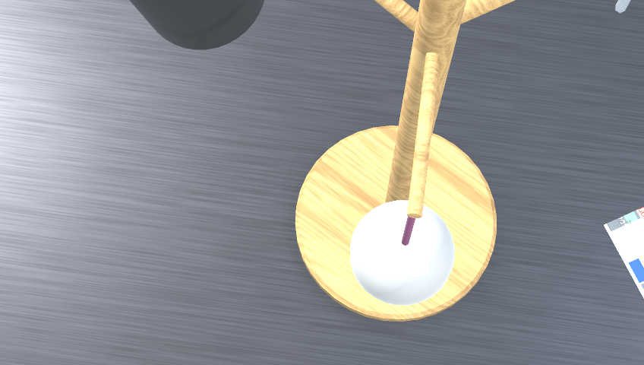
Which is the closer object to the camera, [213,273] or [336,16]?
[213,273]

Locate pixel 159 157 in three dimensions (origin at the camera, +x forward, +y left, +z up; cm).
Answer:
(86.4, 12.4, 1.9)

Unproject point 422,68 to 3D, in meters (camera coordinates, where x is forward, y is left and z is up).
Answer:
(0.554, -0.049, 0.056)

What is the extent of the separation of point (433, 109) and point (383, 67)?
0.37m

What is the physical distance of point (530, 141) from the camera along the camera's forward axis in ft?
2.85

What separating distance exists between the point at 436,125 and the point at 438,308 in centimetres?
14.7

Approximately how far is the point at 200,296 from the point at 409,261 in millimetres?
285

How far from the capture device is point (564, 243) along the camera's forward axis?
843mm

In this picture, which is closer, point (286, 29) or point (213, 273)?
point (213, 273)

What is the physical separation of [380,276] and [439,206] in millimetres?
257

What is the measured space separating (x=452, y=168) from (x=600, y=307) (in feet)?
0.49

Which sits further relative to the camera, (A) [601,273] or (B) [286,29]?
(B) [286,29]

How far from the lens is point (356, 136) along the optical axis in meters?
0.85

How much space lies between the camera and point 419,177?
0.51 meters

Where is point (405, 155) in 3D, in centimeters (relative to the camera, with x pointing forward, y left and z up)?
(67.5, -5.0, 1.6)

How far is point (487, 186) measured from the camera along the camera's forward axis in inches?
33.21

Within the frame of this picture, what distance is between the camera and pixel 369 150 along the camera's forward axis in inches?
33.51

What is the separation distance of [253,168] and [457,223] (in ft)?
0.53

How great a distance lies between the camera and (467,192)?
841mm

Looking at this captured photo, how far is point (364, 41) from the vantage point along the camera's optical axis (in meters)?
0.89

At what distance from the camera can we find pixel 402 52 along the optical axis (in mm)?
891
